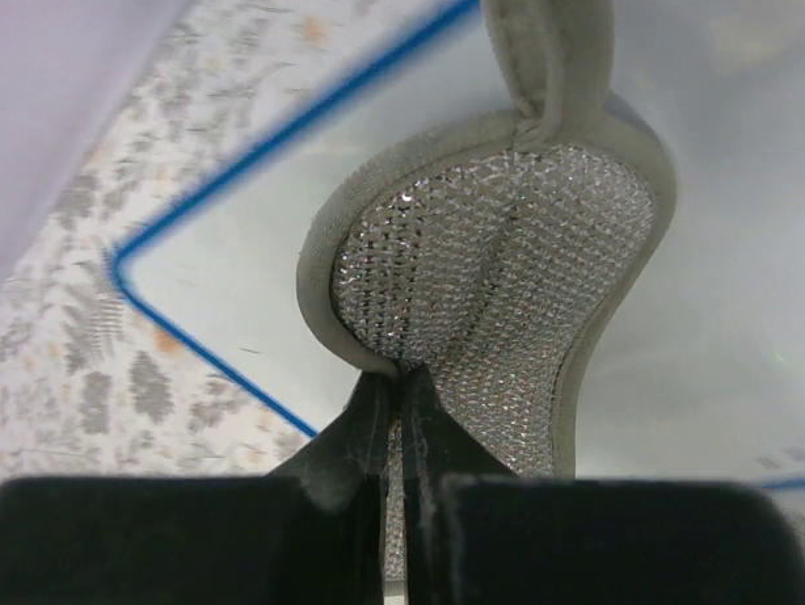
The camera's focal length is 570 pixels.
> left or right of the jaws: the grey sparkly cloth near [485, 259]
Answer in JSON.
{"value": "right"}
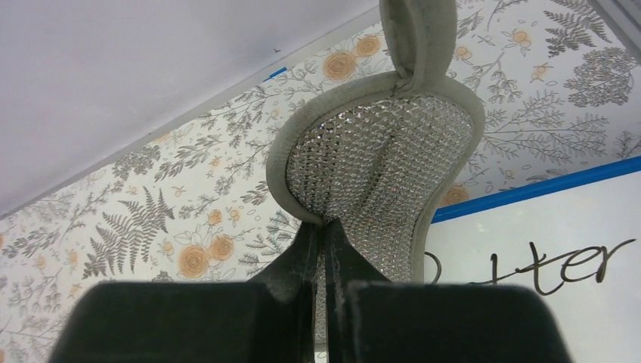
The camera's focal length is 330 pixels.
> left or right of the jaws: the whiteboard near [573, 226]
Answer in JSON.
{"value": "right"}
